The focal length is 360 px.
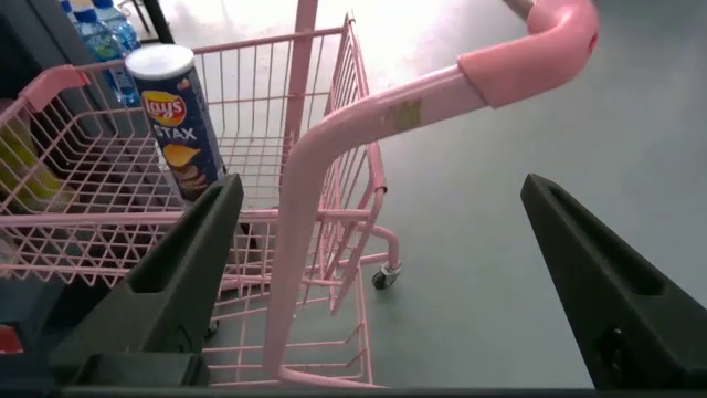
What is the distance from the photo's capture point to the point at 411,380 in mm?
865

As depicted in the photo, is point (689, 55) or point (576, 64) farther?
point (689, 55)

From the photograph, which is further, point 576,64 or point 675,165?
point 675,165

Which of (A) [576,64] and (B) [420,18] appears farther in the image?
(B) [420,18]

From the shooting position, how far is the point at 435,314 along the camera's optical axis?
3.216ft

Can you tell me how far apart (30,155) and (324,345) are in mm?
678

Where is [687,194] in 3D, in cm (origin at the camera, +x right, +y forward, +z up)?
(119.6, 128.6, 0.9)

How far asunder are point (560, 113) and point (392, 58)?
0.96 m

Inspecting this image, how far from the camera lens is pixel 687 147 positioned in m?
1.45

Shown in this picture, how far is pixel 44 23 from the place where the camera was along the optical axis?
527 millimetres

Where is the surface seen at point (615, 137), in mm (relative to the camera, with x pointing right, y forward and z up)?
(1097, 1500, 246)

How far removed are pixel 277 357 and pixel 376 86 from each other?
65.10 inches

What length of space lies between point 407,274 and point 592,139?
3.431ft

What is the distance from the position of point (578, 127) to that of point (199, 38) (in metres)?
2.32

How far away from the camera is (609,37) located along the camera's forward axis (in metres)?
2.12

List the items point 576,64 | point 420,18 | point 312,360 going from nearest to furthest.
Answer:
point 576,64 < point 312,360 < point 420,18

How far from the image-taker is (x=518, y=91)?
19.0 cm

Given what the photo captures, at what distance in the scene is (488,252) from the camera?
1.11 metres

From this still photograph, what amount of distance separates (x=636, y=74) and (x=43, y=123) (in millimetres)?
2349

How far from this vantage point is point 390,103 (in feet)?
0.65

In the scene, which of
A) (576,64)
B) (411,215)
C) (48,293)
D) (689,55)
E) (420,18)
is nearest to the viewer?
(576,64)

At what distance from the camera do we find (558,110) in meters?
1.64

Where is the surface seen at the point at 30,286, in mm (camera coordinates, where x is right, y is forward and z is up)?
(-448, 501, -126)
